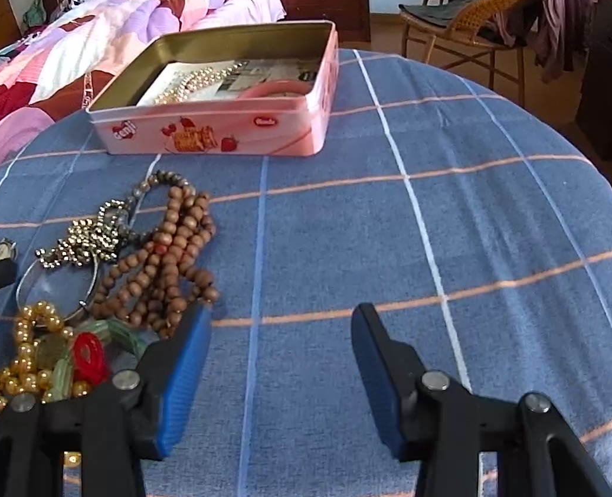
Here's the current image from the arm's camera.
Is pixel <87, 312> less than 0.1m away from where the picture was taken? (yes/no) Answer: No.
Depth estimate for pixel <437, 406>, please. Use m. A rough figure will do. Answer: 0.07m.
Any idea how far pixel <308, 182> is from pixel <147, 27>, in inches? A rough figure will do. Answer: 33in.
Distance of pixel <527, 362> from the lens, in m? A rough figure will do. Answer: 0.14m.
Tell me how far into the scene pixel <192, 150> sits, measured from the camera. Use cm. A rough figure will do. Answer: 26cm.
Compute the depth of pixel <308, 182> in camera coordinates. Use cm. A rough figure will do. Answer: 23cm.
